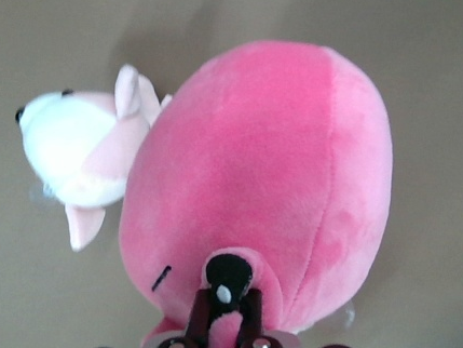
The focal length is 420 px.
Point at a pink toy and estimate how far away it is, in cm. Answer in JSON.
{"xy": [259, 178], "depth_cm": 20.4}
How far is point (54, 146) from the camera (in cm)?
33.9
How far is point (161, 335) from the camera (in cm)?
15.0
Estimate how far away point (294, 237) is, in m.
0.19
